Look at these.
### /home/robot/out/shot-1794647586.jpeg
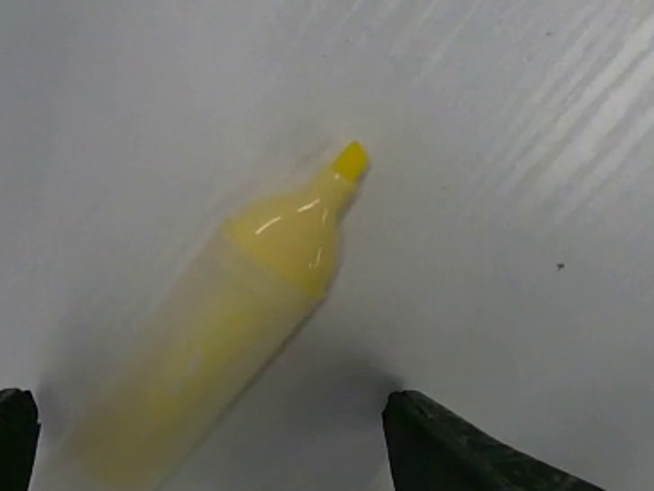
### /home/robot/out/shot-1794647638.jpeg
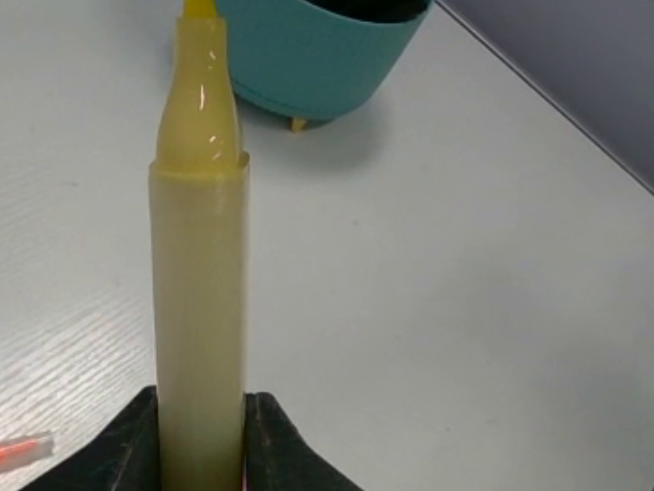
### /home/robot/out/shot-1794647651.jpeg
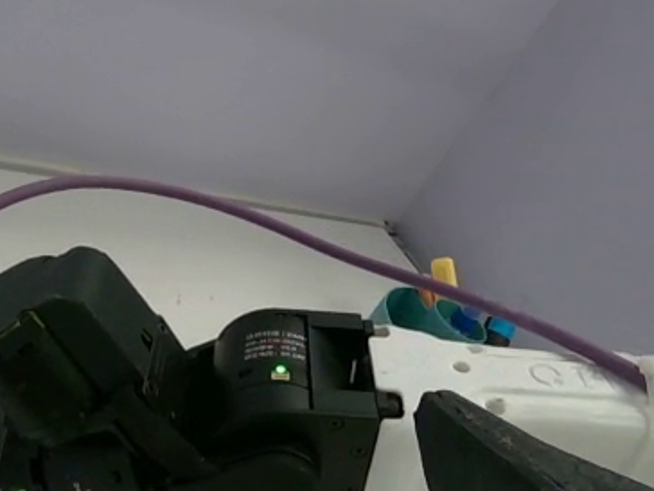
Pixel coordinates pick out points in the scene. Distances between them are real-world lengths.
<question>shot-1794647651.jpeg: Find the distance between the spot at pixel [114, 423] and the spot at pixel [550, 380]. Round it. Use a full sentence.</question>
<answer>The distance of the spot at pixel [114, 423] from the spot at pixel [550, 380] is about 18 cm.</answer>
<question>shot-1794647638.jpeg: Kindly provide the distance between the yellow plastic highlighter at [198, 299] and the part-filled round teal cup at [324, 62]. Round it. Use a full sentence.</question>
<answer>The distance of the yellow plastic highlighter at [198, 299] from the part-filled round teal cup at [324, 62] is about 35 cm.</answer>
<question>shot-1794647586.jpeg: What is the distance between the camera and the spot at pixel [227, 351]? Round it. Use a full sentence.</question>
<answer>The camera sees the spot at pixel [227, 351] at a depth of 14 cm.</answer>
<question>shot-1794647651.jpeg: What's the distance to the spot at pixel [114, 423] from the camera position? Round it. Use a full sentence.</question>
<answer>Along the camera's viewing axis, the spot at pixel [114, 423] is 26 cm out.</answer>
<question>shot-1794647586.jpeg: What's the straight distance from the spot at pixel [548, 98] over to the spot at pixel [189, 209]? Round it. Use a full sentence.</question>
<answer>Between the spot at pixel [548, 98] and the spot at pixel [189, 209], the distance is 7 cm.</answer>
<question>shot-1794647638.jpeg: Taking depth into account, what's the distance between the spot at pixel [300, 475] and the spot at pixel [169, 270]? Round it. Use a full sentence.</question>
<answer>The spot at pixel [300, 475] and the spot at pixel [169, 270] are 4 cm apart.</answer>
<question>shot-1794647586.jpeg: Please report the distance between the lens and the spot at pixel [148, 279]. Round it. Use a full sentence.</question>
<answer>The spot at pixel [148, 279] lies at roughly 14 cm from the camera.</answer>
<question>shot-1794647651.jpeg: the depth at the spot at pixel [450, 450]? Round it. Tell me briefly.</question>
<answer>The spot at pixel [450, 450] sits 13 cm from the camera.</answer>
